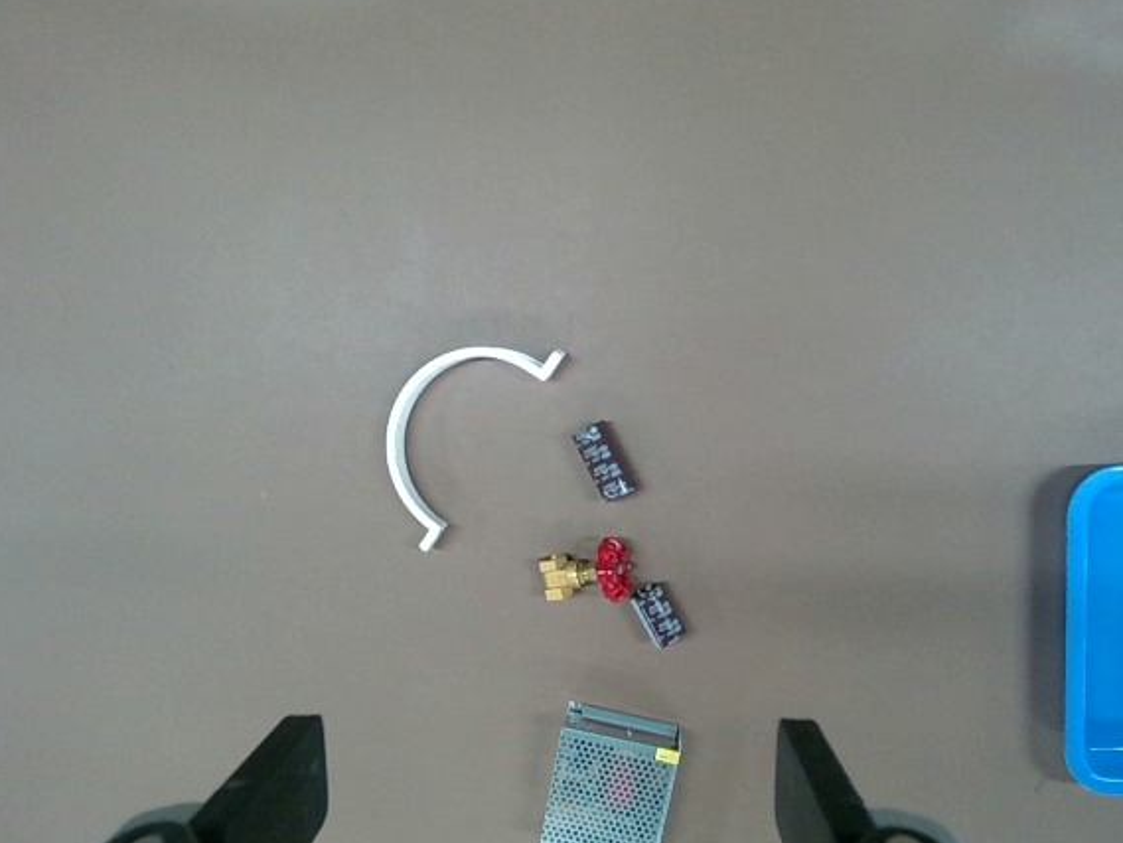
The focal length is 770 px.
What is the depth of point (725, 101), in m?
0.599
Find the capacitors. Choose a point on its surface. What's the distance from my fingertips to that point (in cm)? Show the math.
Where the fingertips would meet: pixel (550, 761), depth ≈ 16.4 cm
Capacitors: pixel (608, 459), depth ≈ 60.9 cm
Forward = object depth − fingertip depth = 60.9 − 16.4 = 44.5 cm
Right of the fingertips ≈ 1.9 cm
Down from the fingertips ≈ -7.3 cm
Total distance = √(forward² + right² + down²) = √(44.5² + 1.9² + (-7.3)²) = 45.1 cm
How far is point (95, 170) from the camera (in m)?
0.645
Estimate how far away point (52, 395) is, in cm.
67.0
